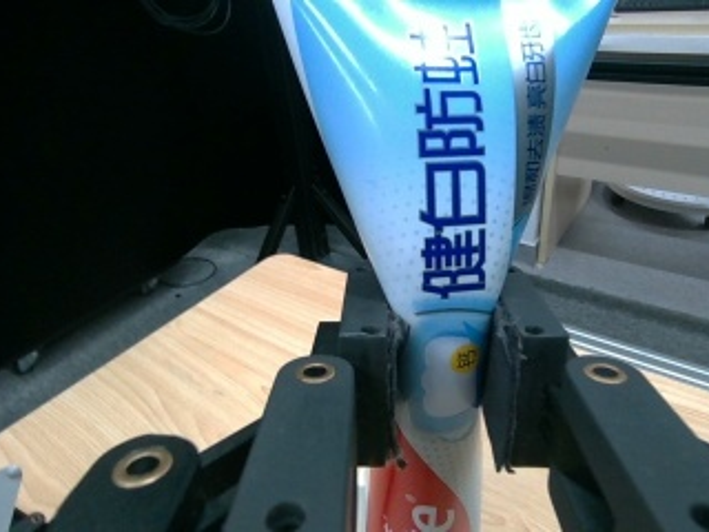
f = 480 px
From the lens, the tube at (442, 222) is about 7.5 cm away.
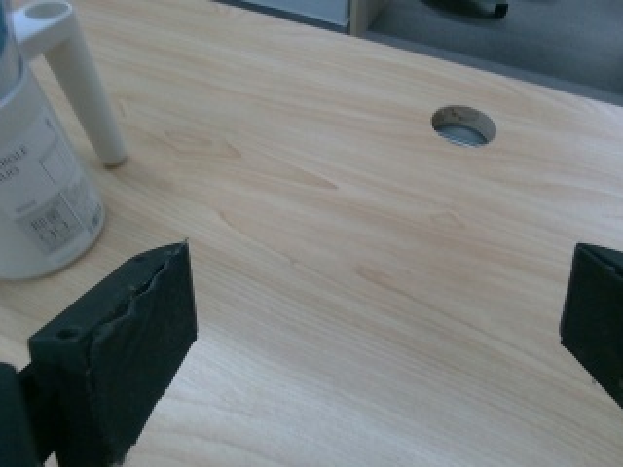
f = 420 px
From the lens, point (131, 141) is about 30.7 cm away.
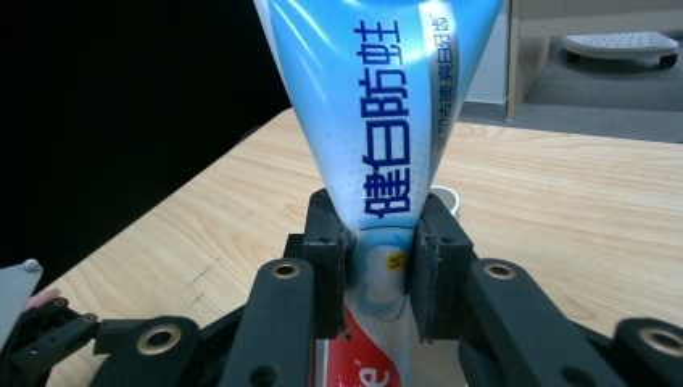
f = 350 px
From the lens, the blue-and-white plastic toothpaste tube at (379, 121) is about 7.3 cm away.
